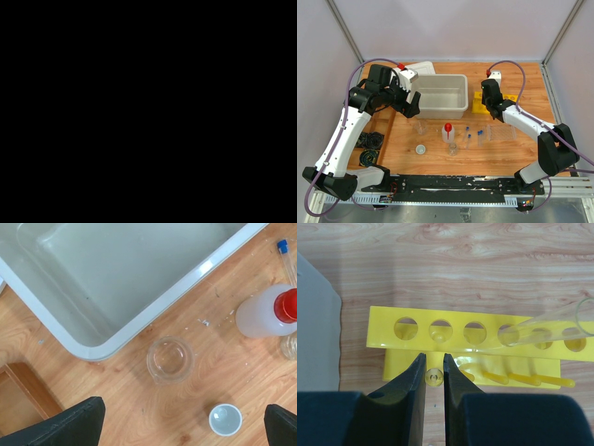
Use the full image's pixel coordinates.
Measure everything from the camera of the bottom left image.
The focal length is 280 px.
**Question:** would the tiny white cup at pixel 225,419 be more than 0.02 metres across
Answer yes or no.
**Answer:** Yes.

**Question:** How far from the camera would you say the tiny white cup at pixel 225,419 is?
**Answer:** 394 millimetres.

